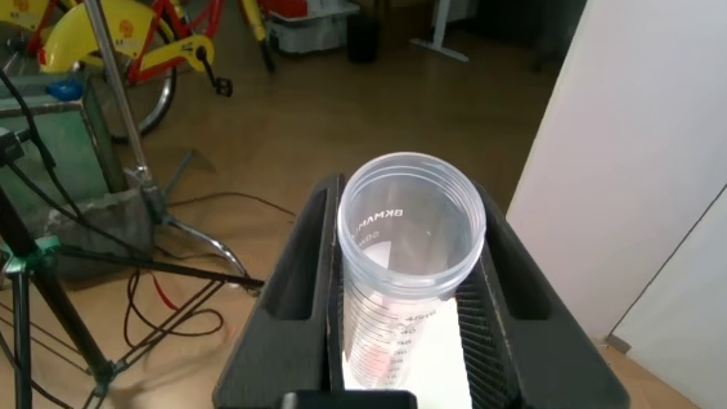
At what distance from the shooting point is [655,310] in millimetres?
1093

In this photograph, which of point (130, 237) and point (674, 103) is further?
point (130, 237)

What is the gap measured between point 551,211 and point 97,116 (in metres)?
1.369

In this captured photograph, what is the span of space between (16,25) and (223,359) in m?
1.729

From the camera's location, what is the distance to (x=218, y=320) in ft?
3.997

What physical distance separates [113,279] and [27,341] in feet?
2.221

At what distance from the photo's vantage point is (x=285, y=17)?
2.744 metres

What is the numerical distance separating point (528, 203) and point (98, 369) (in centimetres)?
108.8

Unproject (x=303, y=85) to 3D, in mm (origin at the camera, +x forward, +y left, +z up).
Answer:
(2561, 375, 734)

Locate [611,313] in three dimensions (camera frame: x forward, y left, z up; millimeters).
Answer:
(1169, -693, -304)

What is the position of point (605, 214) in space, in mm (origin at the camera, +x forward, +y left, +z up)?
(981, -566, -23)

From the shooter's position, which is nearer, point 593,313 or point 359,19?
point 593,313

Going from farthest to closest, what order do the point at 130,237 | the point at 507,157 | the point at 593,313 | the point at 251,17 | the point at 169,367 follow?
the point at 251,17
the point at 507,157
the point at 130,237
the point at 593,313
the point at 169,367

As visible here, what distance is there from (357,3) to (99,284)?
2.455 m

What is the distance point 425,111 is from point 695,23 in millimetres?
1690

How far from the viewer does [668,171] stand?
89.2cm

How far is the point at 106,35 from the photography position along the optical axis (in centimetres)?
100.9

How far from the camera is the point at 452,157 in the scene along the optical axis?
2.027m

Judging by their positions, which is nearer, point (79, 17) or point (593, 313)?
point (593, 313)

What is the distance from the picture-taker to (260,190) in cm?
176.3

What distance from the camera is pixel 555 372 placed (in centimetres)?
6.9

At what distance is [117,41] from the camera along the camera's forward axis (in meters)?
1.787

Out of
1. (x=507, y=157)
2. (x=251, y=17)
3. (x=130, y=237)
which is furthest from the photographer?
(x=251, y=17)
